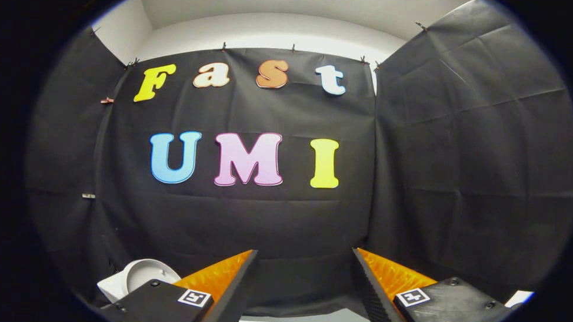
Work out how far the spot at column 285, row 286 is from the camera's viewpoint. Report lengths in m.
0.852 m, roughly.
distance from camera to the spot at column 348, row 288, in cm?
It's 90.2 cm away.
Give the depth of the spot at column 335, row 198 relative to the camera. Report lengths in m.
Roughly 0.976 m.
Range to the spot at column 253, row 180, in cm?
The camera is 94.6 cm from the spot at column 253, row 180.
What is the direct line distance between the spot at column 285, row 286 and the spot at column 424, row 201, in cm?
~88.4 cm
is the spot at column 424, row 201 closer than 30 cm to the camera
Nope.
